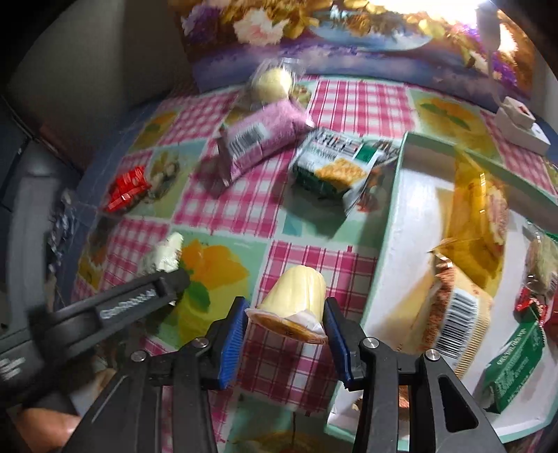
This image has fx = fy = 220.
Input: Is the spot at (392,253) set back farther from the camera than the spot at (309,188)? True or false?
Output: false
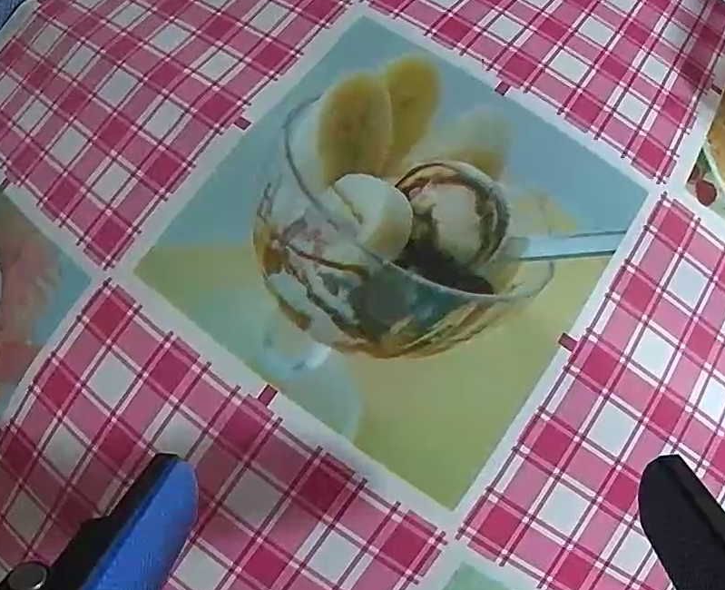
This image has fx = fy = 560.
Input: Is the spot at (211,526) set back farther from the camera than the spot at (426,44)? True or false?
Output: false
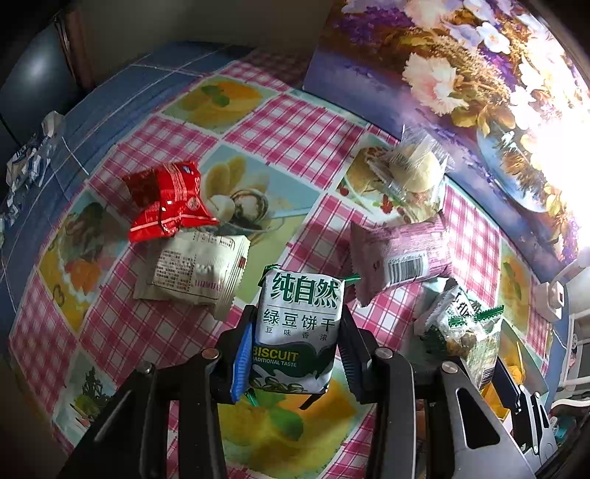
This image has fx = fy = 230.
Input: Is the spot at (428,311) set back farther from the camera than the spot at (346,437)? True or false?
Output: true
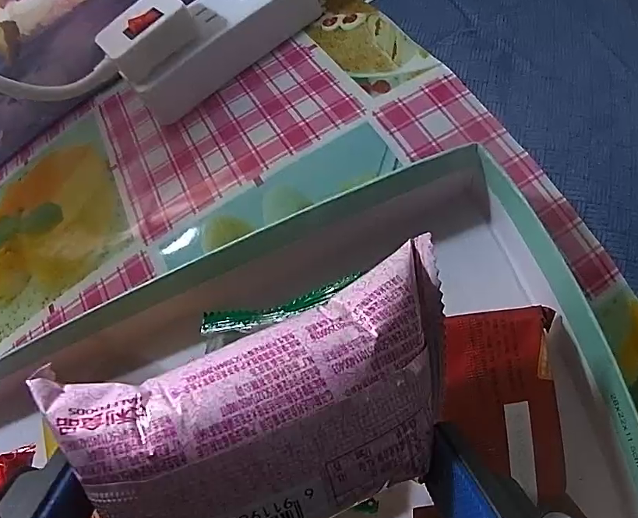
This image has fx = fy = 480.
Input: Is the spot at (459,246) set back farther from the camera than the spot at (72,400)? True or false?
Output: true
